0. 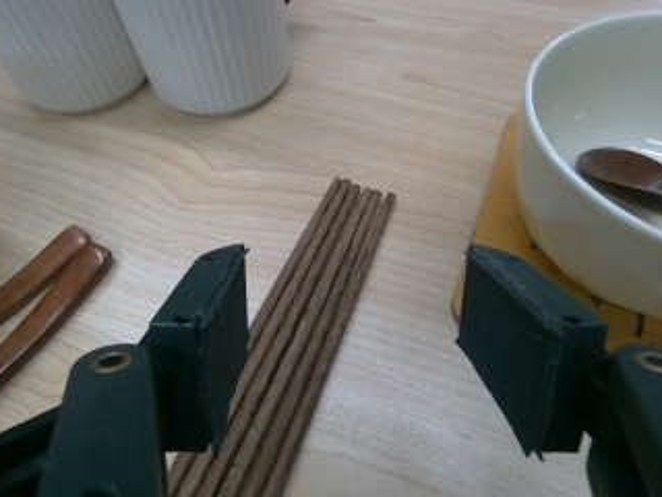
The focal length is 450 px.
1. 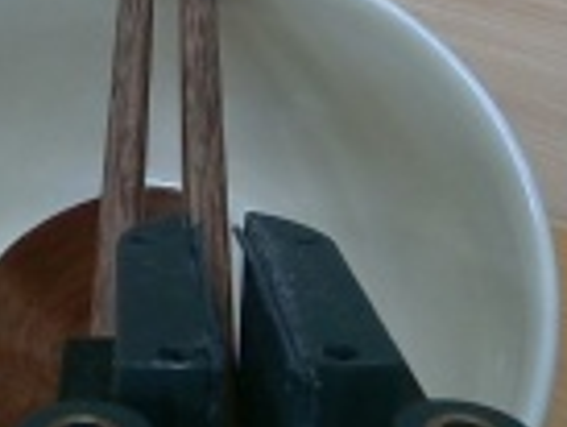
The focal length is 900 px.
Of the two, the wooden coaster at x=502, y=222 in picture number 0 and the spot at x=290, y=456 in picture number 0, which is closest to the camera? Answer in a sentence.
In the comparison between the wooden coaster at x=502, y=222 in picture number 0 and the spot at x=290, y=456 in picture number 0, the closer to the camera is the spot at x=290, y=456 in picture number 0.
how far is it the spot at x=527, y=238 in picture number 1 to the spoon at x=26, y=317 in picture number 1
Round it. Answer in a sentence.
Going straight from the spot at x=527, y=238 in picture number 1 to the spoon at x=26, y=317 in picture number 1 covers 8 centimeters.
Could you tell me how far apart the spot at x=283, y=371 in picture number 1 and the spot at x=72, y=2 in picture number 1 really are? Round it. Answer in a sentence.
The spot at x=283, y=371 in picture number 1 and the spot at x=72, y=2 in picture number 1 are 10 centimeters apart.
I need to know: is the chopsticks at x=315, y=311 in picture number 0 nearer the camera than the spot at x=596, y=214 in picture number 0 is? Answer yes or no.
no
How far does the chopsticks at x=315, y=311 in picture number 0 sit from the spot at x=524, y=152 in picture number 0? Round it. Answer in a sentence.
In the real scene, the spot at x=524, y=152 in picture number 0 and the chopsticks at x=315, y=311 in picture number 0 are separated by 10 centimeters, point to point.
